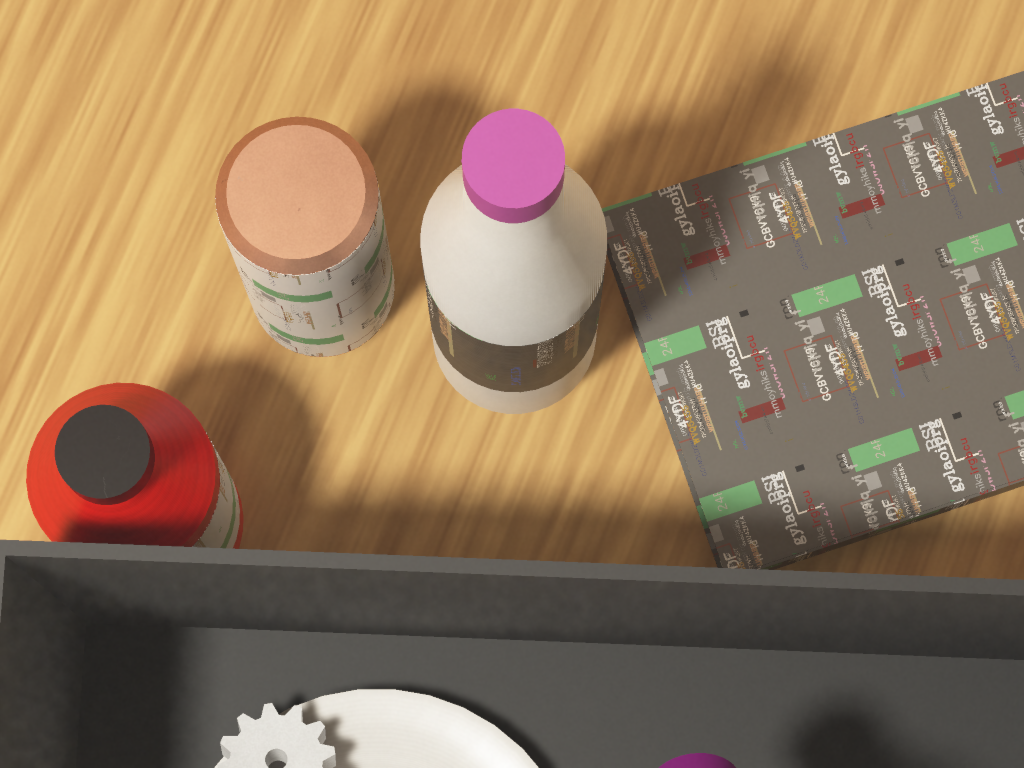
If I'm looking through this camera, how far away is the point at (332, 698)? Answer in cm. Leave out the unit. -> 101.9
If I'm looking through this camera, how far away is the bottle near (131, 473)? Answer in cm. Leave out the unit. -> 90.9
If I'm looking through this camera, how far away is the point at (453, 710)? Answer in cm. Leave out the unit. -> 101.9
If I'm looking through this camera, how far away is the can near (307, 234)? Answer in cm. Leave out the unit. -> 93.3
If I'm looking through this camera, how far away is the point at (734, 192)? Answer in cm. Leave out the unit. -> 105.6
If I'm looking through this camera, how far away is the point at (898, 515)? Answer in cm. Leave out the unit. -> 103.2
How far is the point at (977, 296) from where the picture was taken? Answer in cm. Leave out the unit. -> 104.8
